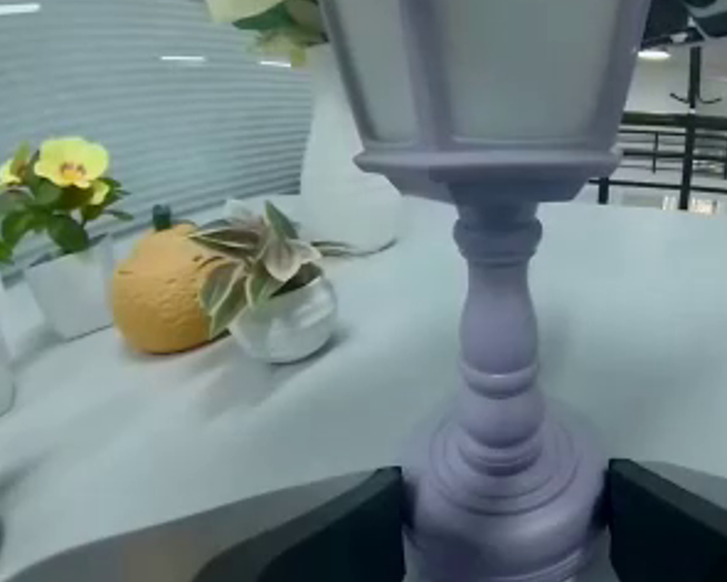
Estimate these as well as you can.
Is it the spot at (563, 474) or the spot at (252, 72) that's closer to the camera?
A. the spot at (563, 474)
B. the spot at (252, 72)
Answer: A
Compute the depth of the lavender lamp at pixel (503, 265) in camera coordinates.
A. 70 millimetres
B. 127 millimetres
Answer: A
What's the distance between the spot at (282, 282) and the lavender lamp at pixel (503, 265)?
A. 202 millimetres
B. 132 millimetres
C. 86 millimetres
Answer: B
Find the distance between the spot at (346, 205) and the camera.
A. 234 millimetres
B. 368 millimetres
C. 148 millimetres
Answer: B
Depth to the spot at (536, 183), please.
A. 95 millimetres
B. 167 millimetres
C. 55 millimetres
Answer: C
